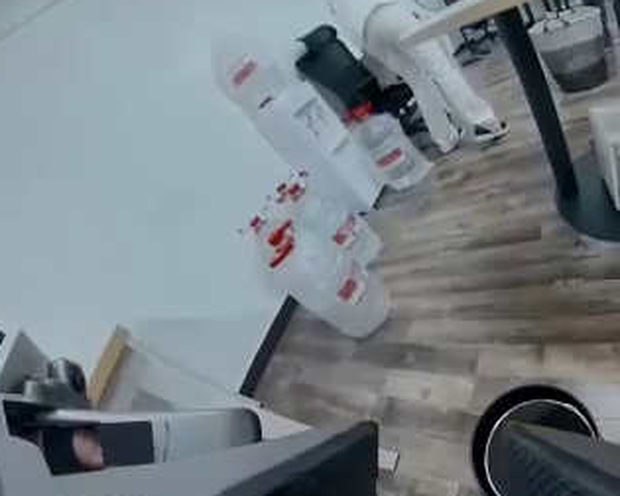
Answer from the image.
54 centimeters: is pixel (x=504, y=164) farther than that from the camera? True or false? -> True
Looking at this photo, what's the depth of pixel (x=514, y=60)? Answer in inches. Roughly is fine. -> 27 inches
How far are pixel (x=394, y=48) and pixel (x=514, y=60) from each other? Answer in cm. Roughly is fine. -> 105 centimeters
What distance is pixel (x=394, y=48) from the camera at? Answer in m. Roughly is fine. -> 1.55 meters
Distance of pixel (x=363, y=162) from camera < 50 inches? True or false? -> False
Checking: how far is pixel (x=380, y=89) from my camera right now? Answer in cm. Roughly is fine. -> 239 centimeters
